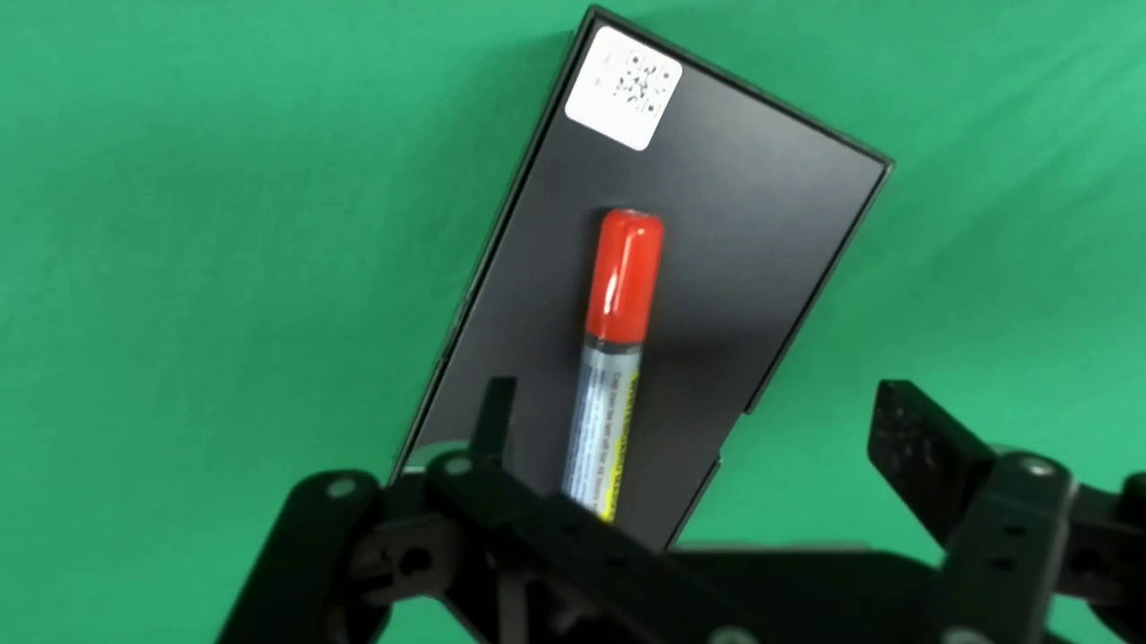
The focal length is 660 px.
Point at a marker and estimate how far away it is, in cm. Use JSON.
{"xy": [627, 247], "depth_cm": 18.5}
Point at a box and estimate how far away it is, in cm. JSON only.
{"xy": [666, 141], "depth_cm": 19.1}
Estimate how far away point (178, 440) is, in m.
0.291
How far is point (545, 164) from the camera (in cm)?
19.1
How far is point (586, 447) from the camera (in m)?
0.202
